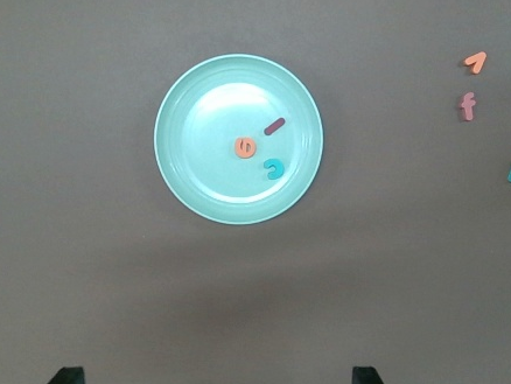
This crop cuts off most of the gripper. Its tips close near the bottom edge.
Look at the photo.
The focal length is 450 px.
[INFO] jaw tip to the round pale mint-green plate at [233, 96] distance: 41.9 cm.
